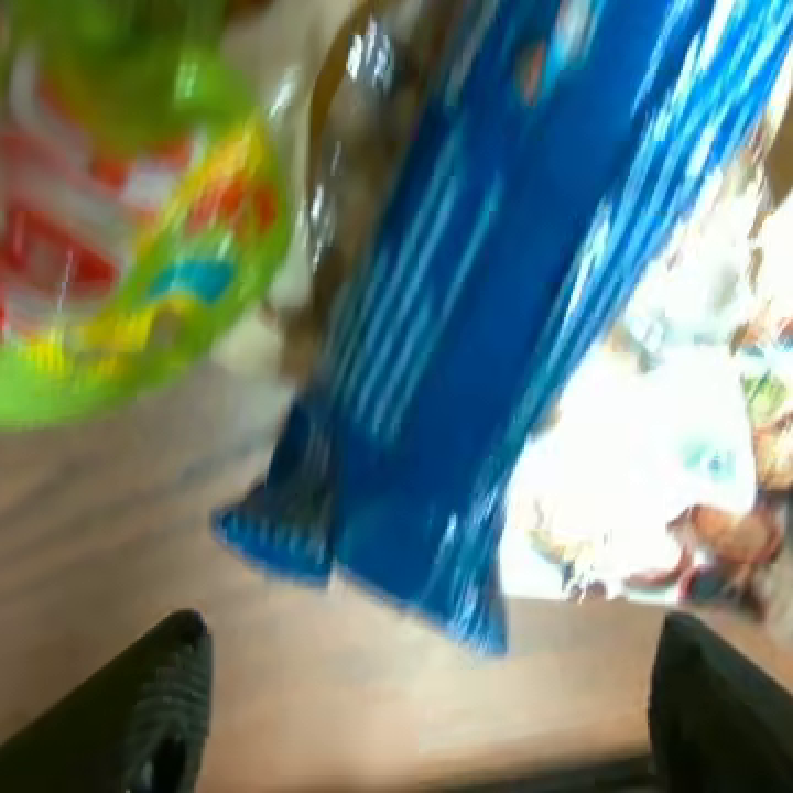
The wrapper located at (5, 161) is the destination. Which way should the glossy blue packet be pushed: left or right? left
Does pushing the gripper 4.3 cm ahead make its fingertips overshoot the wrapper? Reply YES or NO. YES
